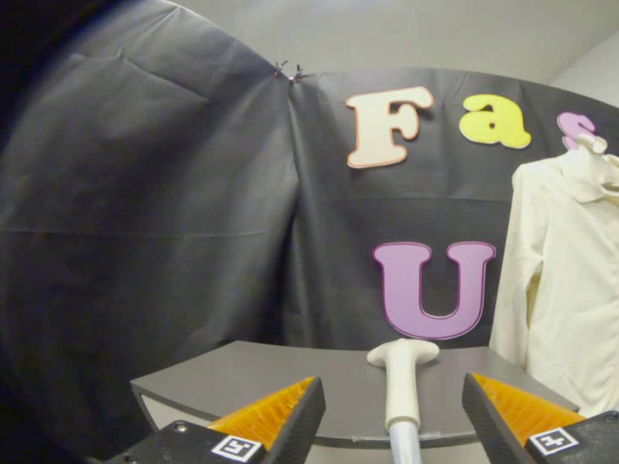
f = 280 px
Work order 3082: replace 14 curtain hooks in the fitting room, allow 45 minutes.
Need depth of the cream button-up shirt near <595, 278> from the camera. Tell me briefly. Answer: Looking through the camera, the cream button-up shirt near <595, 278> is about 239 millimetres away.
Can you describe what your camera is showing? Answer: A pale shirt hangs beside a grey table with a white, T-shaped tool in front of it, and there are big colourful letters on a black backdrop behind.
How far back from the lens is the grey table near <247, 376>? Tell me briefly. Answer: The grey table near <247, 376> appears at a camera distance of 348 millimetres.
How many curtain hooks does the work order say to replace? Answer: 14 curtain hooks
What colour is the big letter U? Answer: The letter U is purple.
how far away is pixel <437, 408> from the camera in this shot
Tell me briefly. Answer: The camera is separated from pixel <437, 408> by 212 millimetres.
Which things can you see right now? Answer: I can see a shirt, a table, a white T-shaped tool, cut-out letters, a black backdrop and my gripper's orange fingers.
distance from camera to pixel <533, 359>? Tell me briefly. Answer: From where the picture was taken, pixel <533, 359> is about 241 millimetres away.
